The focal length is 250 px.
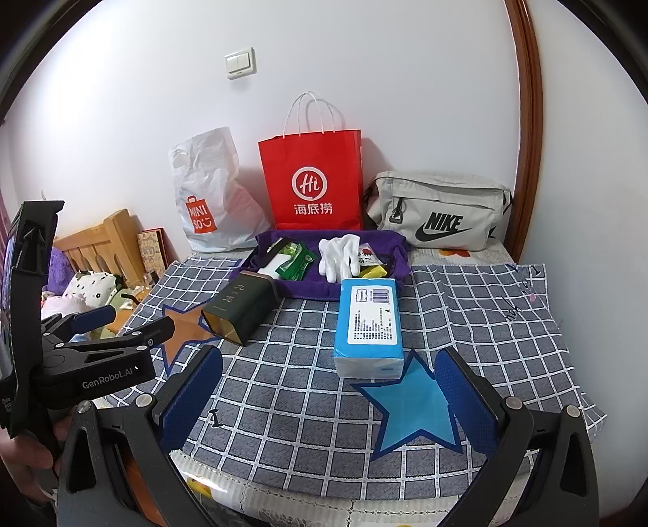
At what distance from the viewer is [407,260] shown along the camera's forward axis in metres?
0.522

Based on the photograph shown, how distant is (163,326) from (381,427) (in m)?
0.264

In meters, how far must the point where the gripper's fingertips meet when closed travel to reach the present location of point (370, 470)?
0.208

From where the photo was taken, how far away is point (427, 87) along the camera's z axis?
471mm

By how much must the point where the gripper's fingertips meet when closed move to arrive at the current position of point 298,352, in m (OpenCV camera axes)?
(-0.049, 0.082, 0.245)

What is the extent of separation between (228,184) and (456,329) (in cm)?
56.2

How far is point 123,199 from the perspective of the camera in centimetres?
78.0

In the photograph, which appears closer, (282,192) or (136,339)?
(136,339)

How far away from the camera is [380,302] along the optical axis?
1.194ft

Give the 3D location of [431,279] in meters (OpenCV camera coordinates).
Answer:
(0.208, 0.006, 0.477)

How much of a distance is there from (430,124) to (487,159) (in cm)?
19.7

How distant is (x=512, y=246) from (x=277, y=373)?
769 millimetres

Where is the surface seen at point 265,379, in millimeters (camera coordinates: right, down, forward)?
(-93, 151, 336)

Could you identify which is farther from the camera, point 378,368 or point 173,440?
point 378,368

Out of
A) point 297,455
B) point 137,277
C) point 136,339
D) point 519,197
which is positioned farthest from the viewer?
point 137,277

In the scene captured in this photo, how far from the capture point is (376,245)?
0.582 m

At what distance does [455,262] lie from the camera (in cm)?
53.1

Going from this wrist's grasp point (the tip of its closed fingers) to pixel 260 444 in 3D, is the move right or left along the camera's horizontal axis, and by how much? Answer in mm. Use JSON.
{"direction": "left", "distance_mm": 88}

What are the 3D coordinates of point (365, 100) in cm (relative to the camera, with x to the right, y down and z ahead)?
(9.3, -45.1, 52.2)

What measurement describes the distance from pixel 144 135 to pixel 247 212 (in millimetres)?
587

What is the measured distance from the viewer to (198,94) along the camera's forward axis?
1.757 ft

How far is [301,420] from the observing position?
280 mm

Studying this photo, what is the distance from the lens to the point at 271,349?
1.244ft

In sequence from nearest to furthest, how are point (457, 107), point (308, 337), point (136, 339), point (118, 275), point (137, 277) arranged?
point (136, 339) < point (308, 337) < point (457, 107) < point (137, 277) < point (118, 275)

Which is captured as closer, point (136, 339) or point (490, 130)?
point (136, 339)

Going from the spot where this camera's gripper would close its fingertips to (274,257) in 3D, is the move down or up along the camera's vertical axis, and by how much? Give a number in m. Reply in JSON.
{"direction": "up", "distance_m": 0.077}

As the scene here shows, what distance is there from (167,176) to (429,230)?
2.864ft
